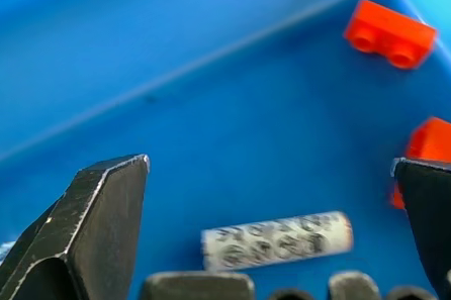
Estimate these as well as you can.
What gripper opening do I need for the battery? Measure in inches.
0.5 inches
Whats the length of the battery
A. 0.6 inches
B. 3.4 inches
C. 1.1 inches
D. 1.9 inches
D. 1.9 inches
